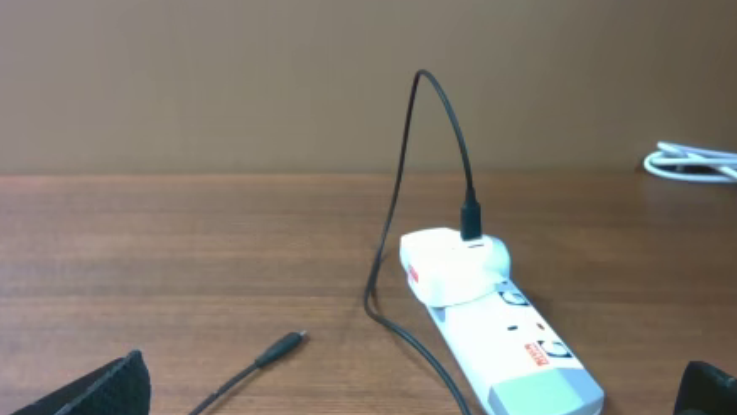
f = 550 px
Pixel column 48, row 242 appears at a camera distance of 520 mm.
In this photo, of pixel column 655, row 4 and pixel column 523, row 355, the more distant one is pixel column 655, row 4.
The 3D distance between pixel column 655, row 4 and pixel column 722, row 201 comes to 223 mm.
Comparing pixel column 663, row 378 and pixel column 722, row 201, the smaller distance from the camera belongs to pixel column 663, row 378.
The real-world distance between pixel column 48, row 242 and pixel column 663, row 378 is approximately 518 mm.
From where the picture was taken, pixel column 528, row 140 is about 622 mm away.
